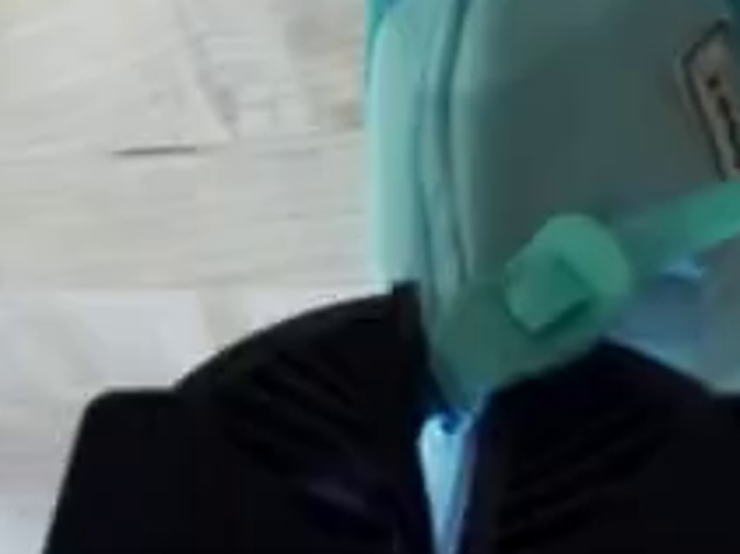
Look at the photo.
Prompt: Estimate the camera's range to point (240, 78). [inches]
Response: 12.7

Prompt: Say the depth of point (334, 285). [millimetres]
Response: 349

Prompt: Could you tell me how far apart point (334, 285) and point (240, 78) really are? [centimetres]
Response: 6.3

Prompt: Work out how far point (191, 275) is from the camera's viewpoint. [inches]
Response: 14.9

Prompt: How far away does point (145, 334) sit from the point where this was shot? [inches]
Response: 15.9

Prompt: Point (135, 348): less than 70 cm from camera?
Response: yep

